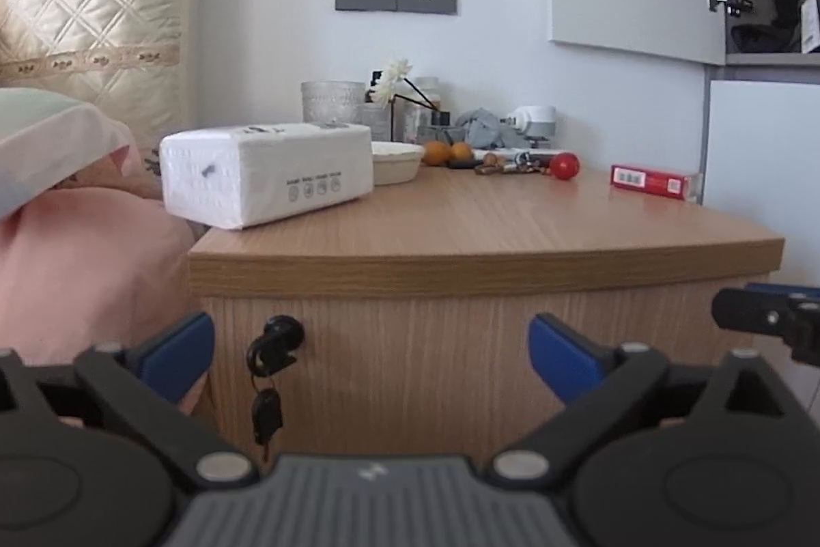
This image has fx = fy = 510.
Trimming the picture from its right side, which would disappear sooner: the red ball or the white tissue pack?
the red ball
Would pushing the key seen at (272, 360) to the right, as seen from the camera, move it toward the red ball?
yes
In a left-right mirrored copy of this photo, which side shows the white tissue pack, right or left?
right
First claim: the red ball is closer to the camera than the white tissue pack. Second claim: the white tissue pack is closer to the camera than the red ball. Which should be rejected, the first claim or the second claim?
the first claim
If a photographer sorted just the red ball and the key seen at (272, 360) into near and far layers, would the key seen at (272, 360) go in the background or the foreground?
the foreground
